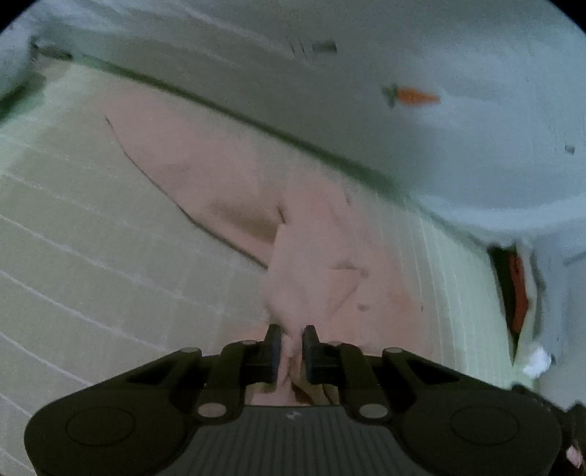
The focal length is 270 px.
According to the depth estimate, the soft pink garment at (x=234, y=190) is 26.7 centimetres from the camera.
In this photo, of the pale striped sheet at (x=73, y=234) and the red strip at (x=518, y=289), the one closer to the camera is the pale striped sheet.
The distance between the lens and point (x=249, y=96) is 32.0 centimetres.
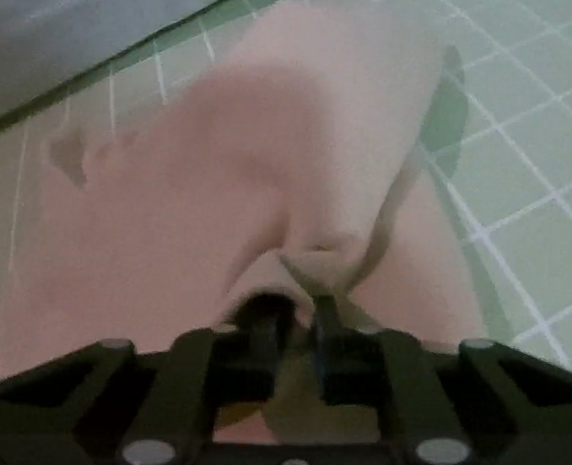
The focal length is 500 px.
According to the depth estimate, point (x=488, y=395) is 7.2 centimetres from the camera.
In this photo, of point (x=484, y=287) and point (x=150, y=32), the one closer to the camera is point (x=484, y=287).
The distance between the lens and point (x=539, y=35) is 23.9 centimetres.
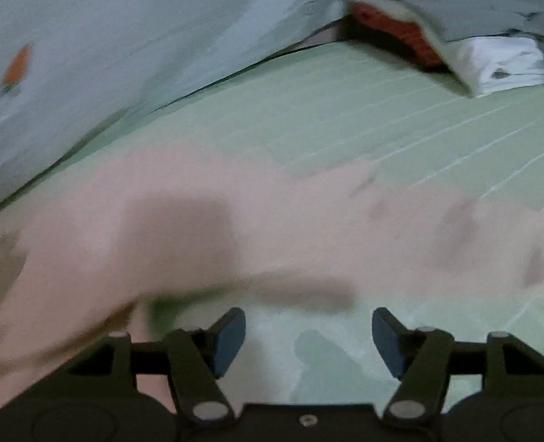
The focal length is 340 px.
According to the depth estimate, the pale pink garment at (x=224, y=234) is 25.8 centimetres from the camera.
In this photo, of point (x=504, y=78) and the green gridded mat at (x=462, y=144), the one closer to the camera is the green gridded mat at (x=462, y=144).
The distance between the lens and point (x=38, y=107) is 33.9 centimetres.
